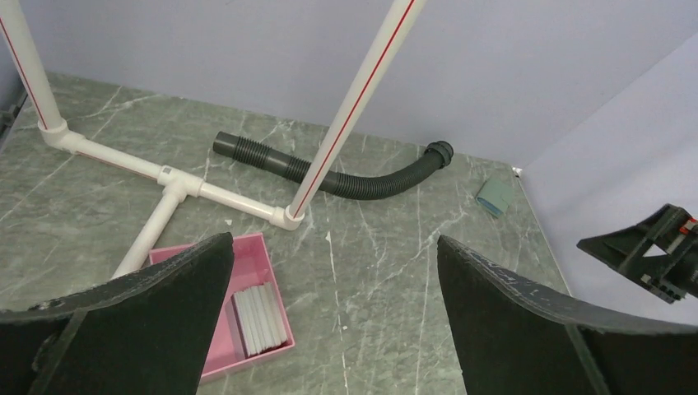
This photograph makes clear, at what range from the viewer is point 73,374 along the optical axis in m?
0.064

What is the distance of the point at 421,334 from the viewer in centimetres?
62.3

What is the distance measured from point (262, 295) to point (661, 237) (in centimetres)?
50.6

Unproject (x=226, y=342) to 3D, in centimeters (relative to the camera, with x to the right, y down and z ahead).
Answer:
(-16.8, 19.8, 48.8)

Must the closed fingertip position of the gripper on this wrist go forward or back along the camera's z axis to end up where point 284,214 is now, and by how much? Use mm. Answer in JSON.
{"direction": "forward", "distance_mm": 451}

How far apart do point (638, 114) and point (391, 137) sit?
1.835 ft

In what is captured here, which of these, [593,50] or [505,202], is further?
[505,202]

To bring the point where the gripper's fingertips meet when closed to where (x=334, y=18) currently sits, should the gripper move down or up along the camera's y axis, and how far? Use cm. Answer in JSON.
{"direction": "up", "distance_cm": 32.8}

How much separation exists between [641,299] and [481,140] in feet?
1.628

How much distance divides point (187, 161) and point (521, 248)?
30.13 inches

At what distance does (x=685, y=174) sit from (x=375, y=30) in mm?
681

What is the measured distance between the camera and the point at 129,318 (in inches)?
3.13

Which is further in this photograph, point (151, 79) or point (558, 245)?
point (558, 245)

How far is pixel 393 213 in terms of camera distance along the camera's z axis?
0.753 metres

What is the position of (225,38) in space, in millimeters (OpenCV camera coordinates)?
(-212, -280, 612)

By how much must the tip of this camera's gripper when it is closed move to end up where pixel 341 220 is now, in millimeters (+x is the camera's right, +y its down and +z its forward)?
(-7, 23, 538)

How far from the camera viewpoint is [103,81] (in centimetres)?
64.8

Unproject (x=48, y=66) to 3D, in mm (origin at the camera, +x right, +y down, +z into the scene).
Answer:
(-521, -233, 612)

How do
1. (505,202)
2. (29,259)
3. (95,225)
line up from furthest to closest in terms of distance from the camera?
(505,202), (95,225), (29,259)

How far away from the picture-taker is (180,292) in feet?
0.338

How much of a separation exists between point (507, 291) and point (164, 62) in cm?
71.2

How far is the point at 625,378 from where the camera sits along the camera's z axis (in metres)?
0.053

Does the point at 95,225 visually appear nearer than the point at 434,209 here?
Yes

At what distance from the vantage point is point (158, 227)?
20.43 inches

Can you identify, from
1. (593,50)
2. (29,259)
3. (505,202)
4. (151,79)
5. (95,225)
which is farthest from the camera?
(505,202)

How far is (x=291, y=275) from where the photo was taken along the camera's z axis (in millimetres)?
588

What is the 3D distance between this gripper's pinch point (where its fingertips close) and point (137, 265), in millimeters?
437
